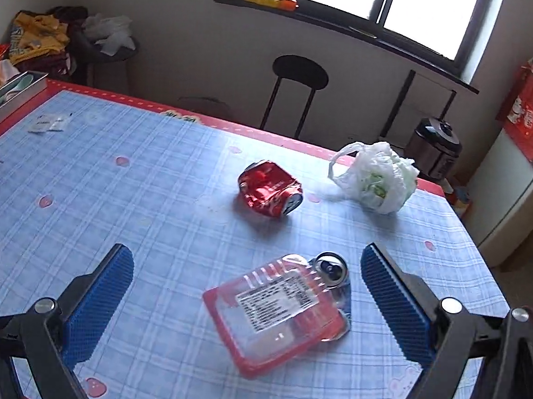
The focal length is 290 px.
need width of the crushed red can at column 269, row 189
(Unit: inches)
Answer:
4.0 inches or so.
Which of these two is further from the camera: the white plastic bag at column 380, row 178, the pressure cooker at column 433, row 145?
Answer:
The pressure cooker sits farther back.
